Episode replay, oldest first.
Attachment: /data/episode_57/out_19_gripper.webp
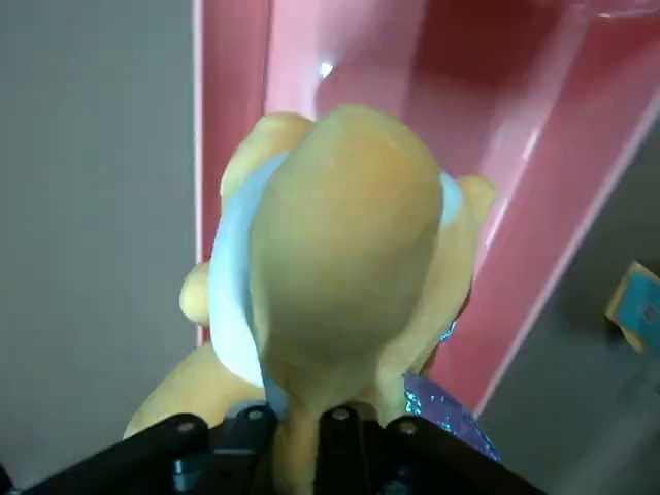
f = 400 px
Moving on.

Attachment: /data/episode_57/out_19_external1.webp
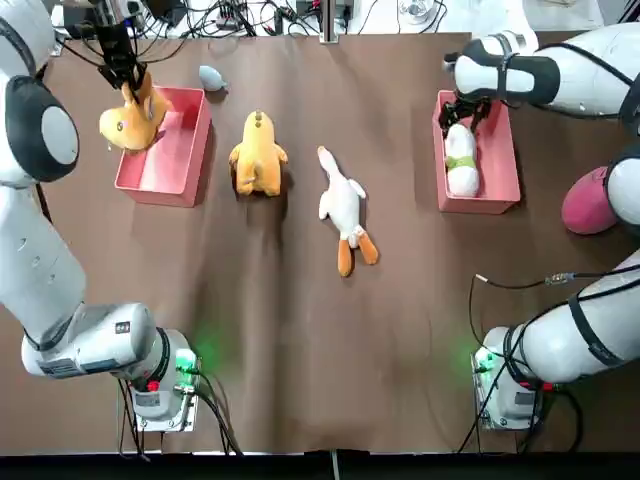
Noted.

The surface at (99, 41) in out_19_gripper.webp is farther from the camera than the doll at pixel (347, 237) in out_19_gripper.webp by 215 mm.
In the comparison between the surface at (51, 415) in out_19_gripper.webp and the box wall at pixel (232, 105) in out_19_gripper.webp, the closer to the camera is the box wall at pixel (232, 105) in out_19_gripper.webp.
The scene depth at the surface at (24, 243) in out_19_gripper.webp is 431 mm.
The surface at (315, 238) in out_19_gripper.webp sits 99 mm from the camera.
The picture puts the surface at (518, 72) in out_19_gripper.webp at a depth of 286 mm.
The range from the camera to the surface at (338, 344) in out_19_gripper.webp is 112 mm.
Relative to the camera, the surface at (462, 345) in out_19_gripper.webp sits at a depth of 384 mm.
